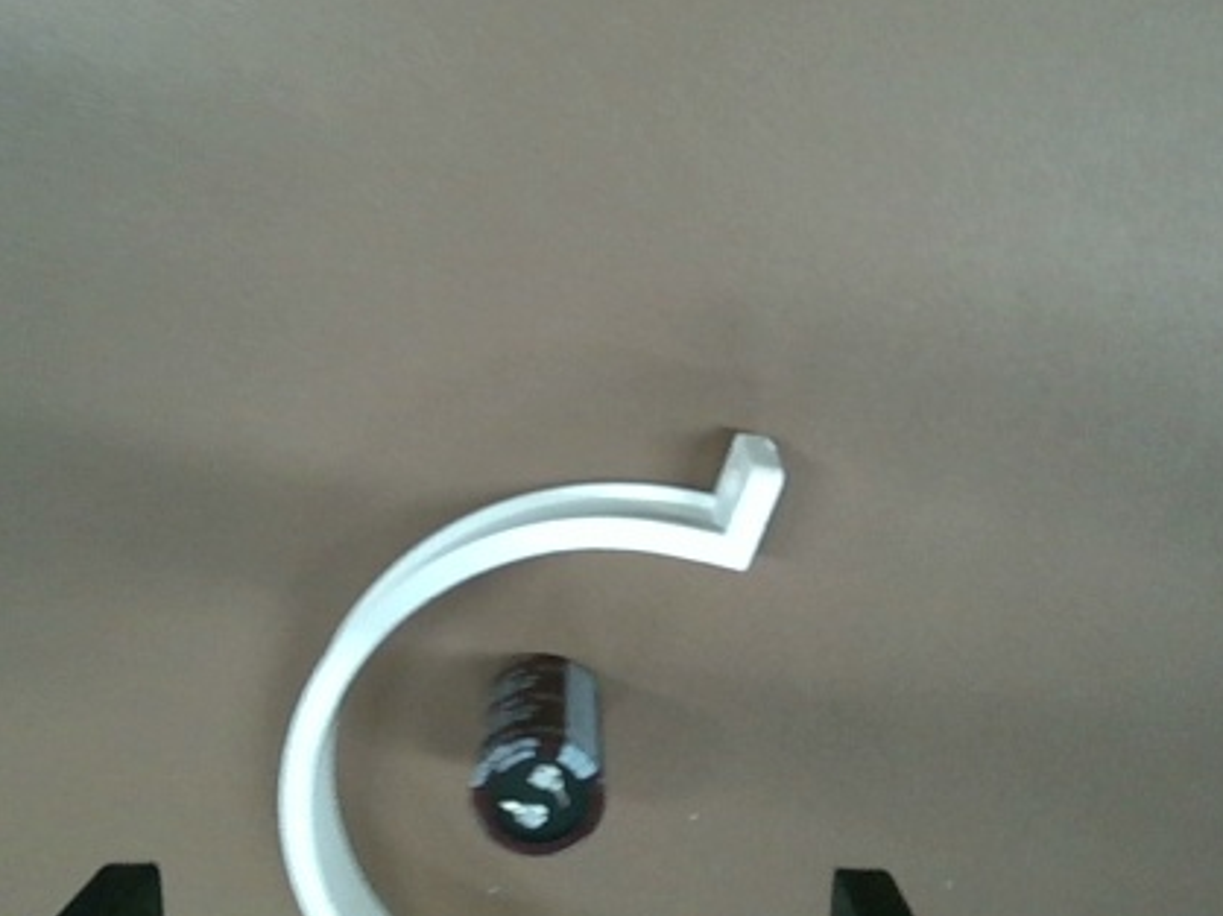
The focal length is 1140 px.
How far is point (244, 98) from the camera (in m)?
0.250
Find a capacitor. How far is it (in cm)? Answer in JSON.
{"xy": [536, 785], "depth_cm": 24.1}
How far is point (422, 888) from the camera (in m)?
0.306
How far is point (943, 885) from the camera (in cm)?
30.4
